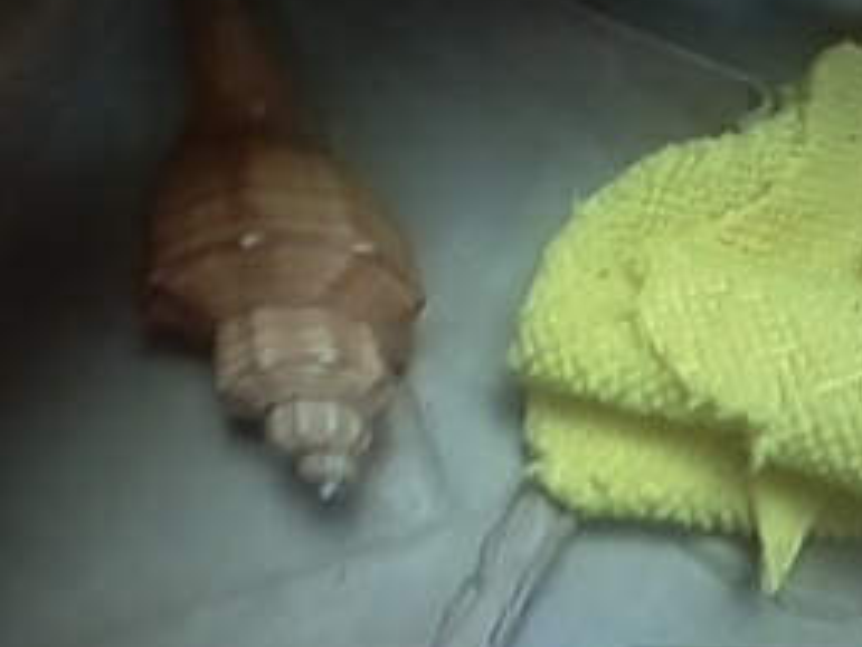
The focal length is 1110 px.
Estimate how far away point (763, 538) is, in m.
0.139
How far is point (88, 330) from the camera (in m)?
0.148
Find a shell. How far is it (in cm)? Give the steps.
Position in the image: (283, 273)
Edges: (142, 298), (342, 169)
Span in pixels = √((342 − 142)² + (298 − 169)²) = 238 px
Actual span ≈ 3.0 cm
Depth = focal length × actual span / span in pixels = 1110 × 3.0 / 238 = 14.0 cm
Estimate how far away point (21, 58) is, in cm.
15.5
